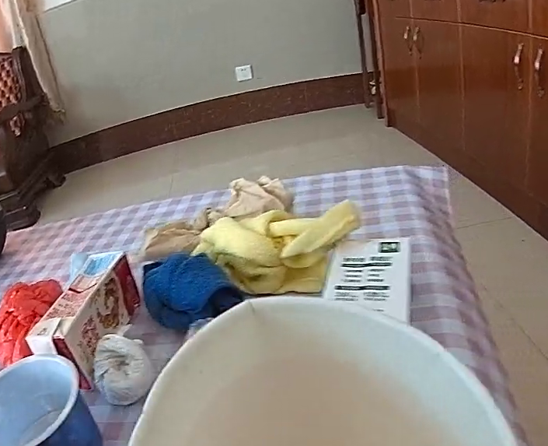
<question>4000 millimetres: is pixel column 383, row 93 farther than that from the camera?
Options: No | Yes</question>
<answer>No</answer>
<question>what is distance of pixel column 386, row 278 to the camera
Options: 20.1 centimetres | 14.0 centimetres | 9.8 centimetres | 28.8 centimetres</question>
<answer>28.8 centimetres</answer>
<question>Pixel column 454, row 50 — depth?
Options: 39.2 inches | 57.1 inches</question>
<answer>57.1 inches</answer>
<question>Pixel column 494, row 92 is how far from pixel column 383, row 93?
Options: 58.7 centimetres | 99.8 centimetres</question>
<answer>99.8 centimetres</answer>
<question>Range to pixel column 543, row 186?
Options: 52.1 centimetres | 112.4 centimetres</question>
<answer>112.4 centimetres</answer>
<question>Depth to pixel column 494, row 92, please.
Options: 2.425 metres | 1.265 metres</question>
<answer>1.265 metres</answer>
